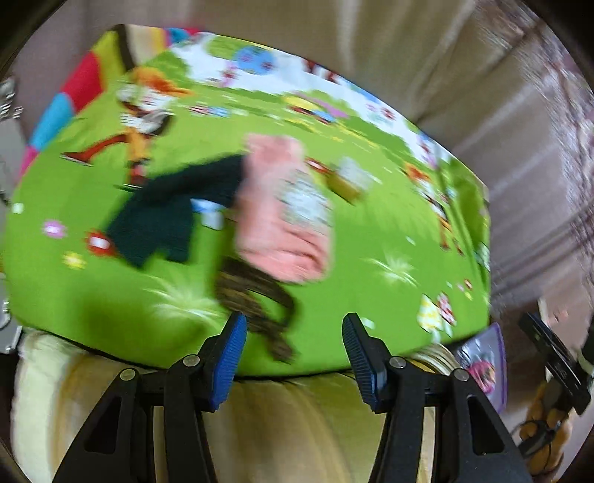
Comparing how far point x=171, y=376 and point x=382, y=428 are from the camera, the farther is point x=382, y=428.
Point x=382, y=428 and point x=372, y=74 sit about 69.7 cm from each other.
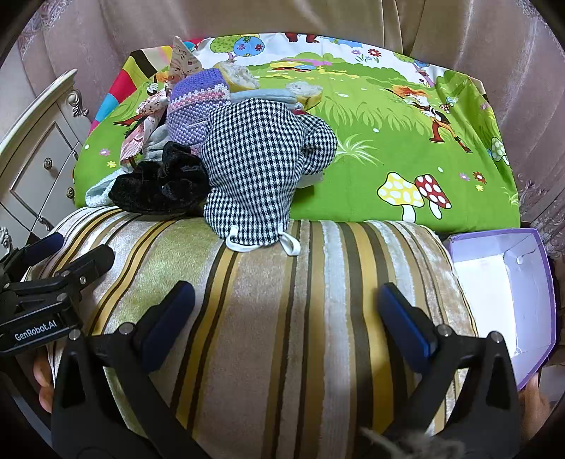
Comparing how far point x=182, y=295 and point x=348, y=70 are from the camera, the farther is point x=348, y=70.
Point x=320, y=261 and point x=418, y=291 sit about 6.6 cm from each other.
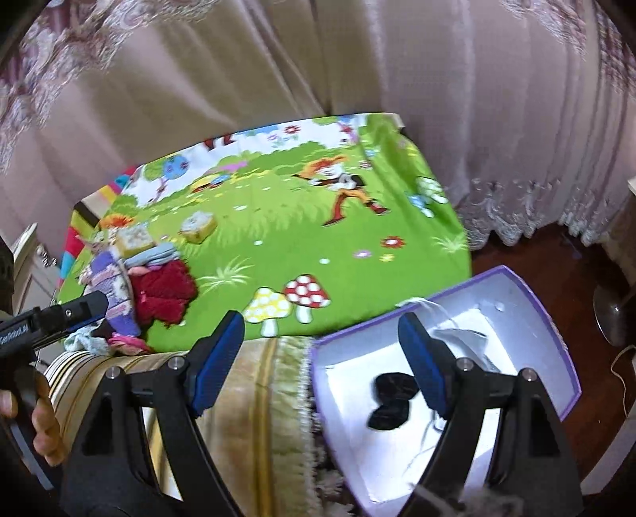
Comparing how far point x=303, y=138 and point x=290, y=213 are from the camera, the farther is point x=303, y=138.
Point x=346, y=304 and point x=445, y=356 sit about 22.5 cm from each other.
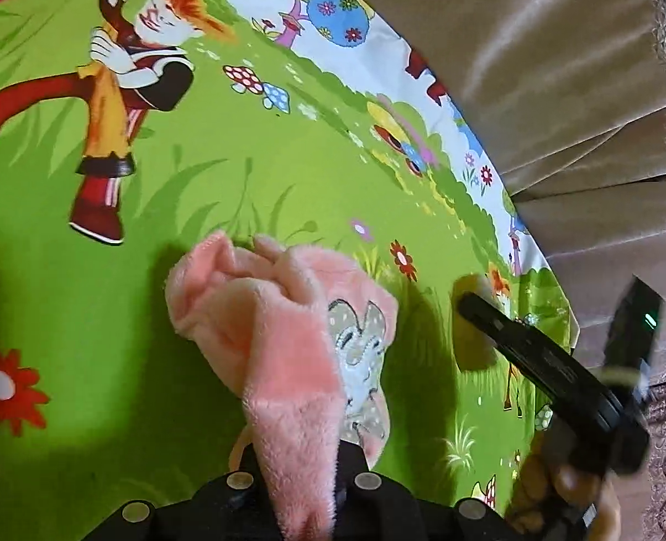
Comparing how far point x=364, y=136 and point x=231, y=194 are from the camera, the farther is point x=364, y=136.
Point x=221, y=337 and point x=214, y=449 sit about 6.1 cm from each other.
